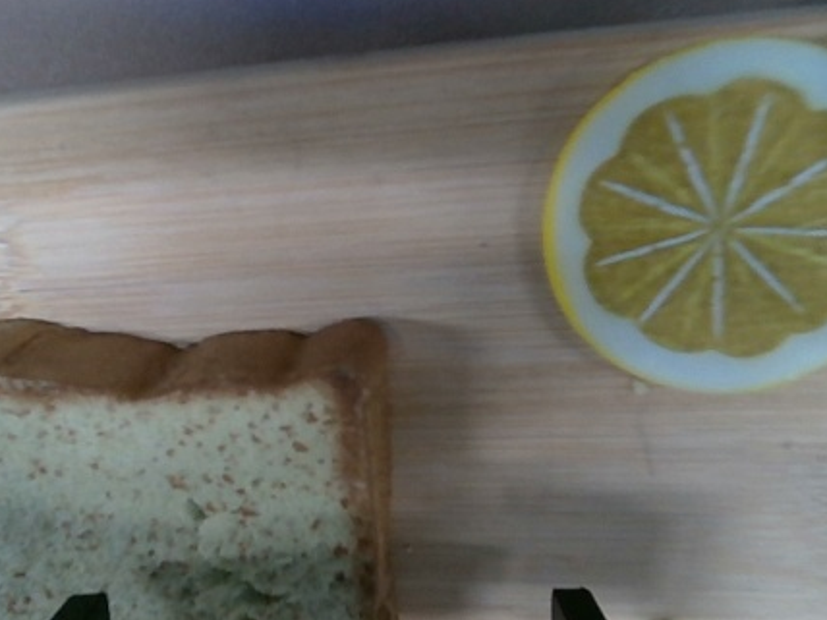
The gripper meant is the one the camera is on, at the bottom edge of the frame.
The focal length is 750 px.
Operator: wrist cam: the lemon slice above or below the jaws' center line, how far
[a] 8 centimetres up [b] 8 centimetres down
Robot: [a] 8 centimetres up
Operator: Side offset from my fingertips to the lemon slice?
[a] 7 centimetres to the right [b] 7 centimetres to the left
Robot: [a] 7 centimetres to the right
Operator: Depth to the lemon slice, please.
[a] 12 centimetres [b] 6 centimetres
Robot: [a] 12 centimetres
